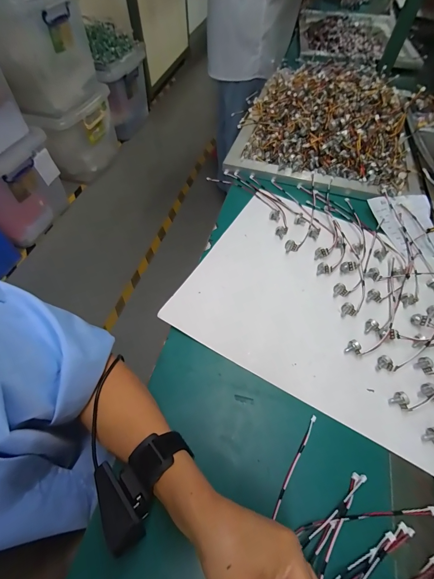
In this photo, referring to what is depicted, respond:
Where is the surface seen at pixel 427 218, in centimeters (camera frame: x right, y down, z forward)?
(39.8, -13.4, 49.7)

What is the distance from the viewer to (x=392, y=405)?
13.32 inches

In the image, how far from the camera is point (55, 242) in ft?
4.854

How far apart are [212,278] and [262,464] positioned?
0.877 feet

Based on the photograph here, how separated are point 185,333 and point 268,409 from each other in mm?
151

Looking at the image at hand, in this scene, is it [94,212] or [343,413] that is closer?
[343,413]

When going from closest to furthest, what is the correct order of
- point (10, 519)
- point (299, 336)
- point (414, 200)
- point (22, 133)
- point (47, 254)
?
point (10, 519), point (299, 336), point (414, 200), point (22, 133), point (47, 254)

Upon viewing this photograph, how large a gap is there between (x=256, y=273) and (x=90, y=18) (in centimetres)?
213.1

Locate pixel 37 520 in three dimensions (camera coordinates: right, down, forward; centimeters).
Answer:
(-15.8, 20.3, 24.4)

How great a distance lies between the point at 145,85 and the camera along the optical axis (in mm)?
1831

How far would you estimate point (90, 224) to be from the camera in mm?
1567

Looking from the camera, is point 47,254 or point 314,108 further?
point 47,254

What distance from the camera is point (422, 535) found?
0.899 ft

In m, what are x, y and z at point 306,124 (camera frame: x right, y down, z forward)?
(0.200, -0.364, 0.588)

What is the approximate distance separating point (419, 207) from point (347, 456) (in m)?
0.463

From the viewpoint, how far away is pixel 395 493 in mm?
292

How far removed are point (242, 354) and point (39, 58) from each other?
1.603 meters

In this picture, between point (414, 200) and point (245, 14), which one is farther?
point (245, 14)

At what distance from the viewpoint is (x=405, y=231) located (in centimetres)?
49.6

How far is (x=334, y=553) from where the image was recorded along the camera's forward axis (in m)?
0.261

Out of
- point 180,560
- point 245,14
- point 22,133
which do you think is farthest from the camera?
point 22,133

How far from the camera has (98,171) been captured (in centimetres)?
168.5

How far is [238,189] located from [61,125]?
1.233m
